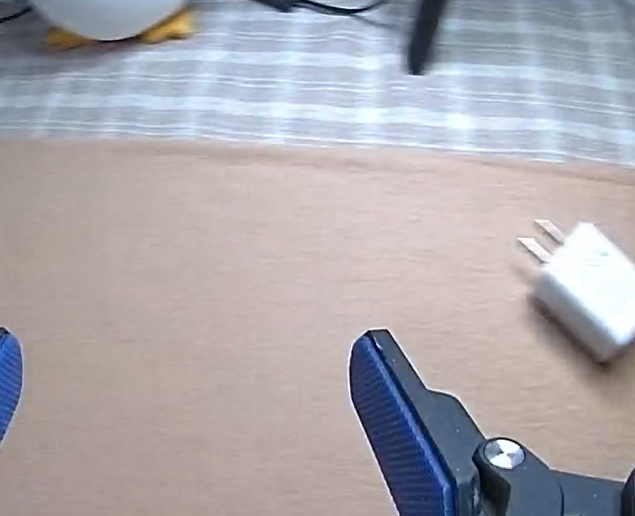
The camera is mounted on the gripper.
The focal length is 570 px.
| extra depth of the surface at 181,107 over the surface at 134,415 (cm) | 8 |
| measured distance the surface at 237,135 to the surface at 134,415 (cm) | 15 |
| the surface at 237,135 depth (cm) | 29 |
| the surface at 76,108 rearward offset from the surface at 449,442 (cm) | 23 |
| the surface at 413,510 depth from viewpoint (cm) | 9 |
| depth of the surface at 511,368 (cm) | 22 |
